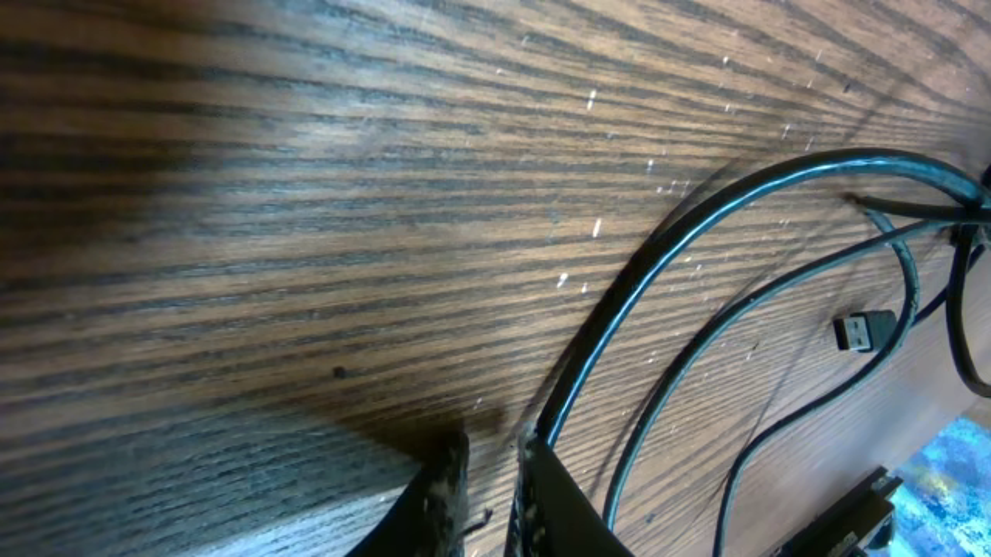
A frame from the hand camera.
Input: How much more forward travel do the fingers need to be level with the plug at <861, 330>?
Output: About 0.088 metres, forward only.
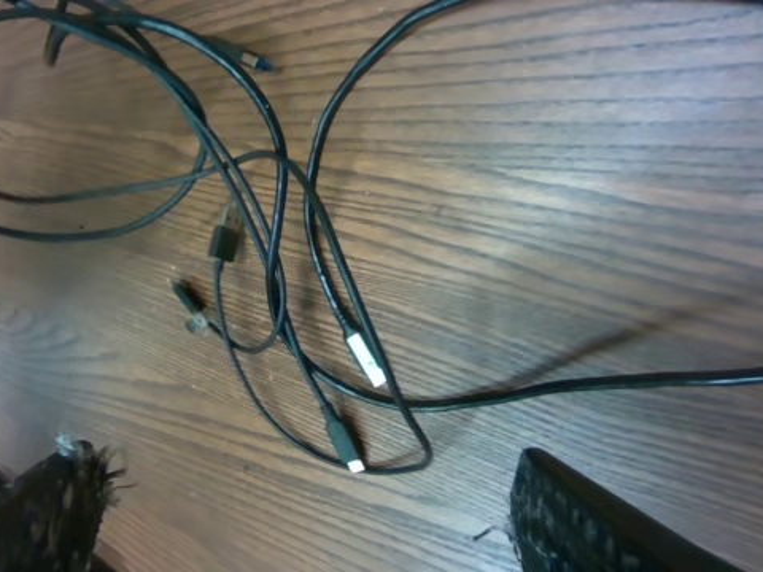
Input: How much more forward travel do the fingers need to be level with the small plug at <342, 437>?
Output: About 0.146 metres, forward only.
